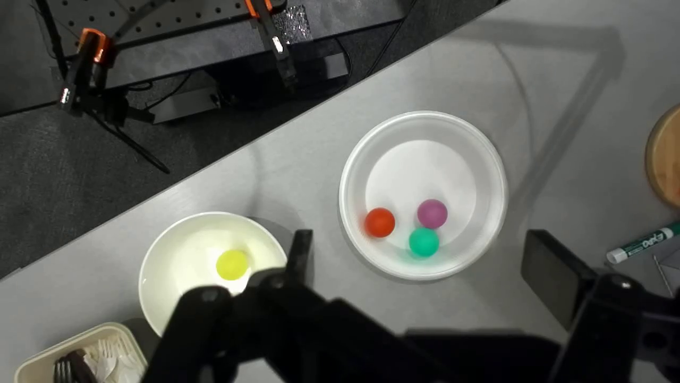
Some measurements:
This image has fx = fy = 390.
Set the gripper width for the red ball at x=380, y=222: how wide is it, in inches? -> 1.6 inches
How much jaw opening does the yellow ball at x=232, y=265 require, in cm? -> 4.0 centimetres
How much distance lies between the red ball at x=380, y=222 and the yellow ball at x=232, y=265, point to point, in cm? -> 19.6 centimetres
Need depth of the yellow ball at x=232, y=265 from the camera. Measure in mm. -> 496 millimetres
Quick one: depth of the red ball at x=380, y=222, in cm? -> 50.9 centimetres
